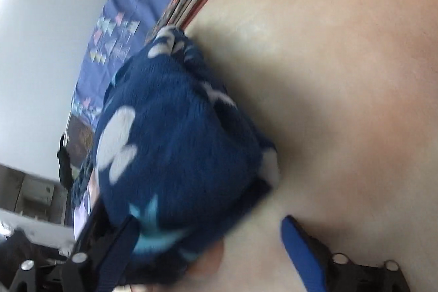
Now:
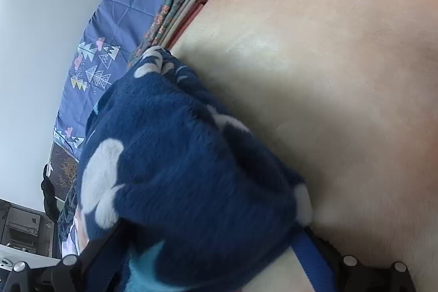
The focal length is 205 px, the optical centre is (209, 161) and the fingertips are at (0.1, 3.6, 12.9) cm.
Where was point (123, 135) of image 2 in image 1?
[136, 105]
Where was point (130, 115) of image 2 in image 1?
[142, 88]
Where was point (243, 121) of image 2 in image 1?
[232, 96]
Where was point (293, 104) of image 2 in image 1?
[275, 82]
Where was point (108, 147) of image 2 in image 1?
[122, 113]
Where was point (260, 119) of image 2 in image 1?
[248, 94]
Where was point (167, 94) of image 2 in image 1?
[174, 72]
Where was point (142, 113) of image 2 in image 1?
[152, 88]
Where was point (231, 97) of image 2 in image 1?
[228, 74]
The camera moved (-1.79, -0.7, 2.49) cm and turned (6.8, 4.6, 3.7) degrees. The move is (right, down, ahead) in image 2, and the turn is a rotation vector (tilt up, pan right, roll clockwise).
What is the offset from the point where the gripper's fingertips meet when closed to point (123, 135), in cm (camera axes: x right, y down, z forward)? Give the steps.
Match in image 1: (136, 105)
Lens distortion: small
Without the rotation = (136, 105) rotated by (-6.8, -4.6, -3.7) degrees = (116, 134)
Parallax in x = 116 - 123 = -7 px, too small to triangulate
Estimated depth ≈ 12.1 cm
Right of the camera ≈ -5.4 cm
Down from the camera ≈ -1.6 cm
From the fingertips = (right, down, depth) - fingertips = (-5.4, -1.6, 12.1) - (0.1, 3.6, 12.9) = (-5.5, -5.2, -0.8) cm
Is that point where the fingertips would close? no
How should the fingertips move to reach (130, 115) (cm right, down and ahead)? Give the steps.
Match in image 1: (142, 88)
Lens distortion: too large to triangulate
Estimated depth ≈ 12.1 cm
Right of the camera ≈ -5.1 cm
Down from the camera ≈ -2.9 cm
From the fingertips = (right, down, depth) - fingertips = (-5.1, -2.9, 12.1) - (0.1, 3.6, 12.9) = (-5.2, -6.5, -0.8) cm
Is that point where the fingertips would close? no
